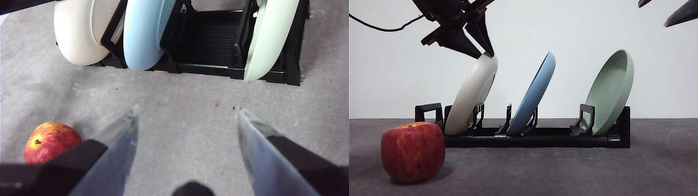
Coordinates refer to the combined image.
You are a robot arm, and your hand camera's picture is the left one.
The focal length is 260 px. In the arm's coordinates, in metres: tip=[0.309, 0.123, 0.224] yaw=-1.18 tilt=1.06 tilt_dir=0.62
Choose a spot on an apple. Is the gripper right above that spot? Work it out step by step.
Apple: pixel (50, 141)
Spot straight below the gripper: (256, 195)
Error right in the image ~ -0.276 m
Error up in the image ~ 0.079 m
Image right, in the arm's axes = (cos(yaw), sin(yaw)) = (cos(-1.18), sin(-1.18)) = (0.381, -0.925)
Image up, in the arm's axes = (-sin(yaw), cos(yaw)) = (0.925, 0.381)
Move = error right * image right + error up * image up = -0.276 * (0.381, -0.925) + 0.079 * (0.925, 0.381) = (-0.032, 0.285) m
Target = tip + move = (0.309, 0.123) + (-0.032, 0.285) = (0.277, 0.408) m
Distance to move = sqrt((-0.032)**2 + 0.285**2) = 0.287 m
Lined up (within 0.02 m)? 0.287 >= 0.02, so no
